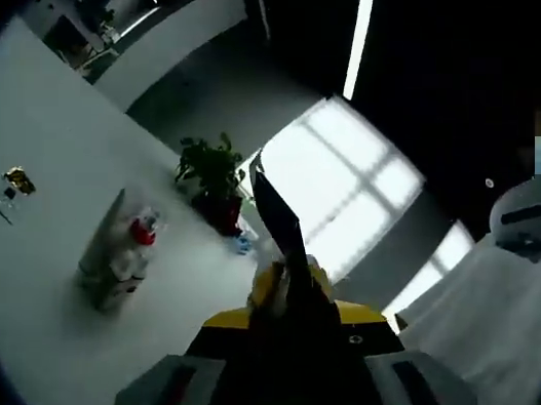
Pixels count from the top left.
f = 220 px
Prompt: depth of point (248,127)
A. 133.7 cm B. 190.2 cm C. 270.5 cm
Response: C

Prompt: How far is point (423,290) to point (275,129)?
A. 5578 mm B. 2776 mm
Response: B

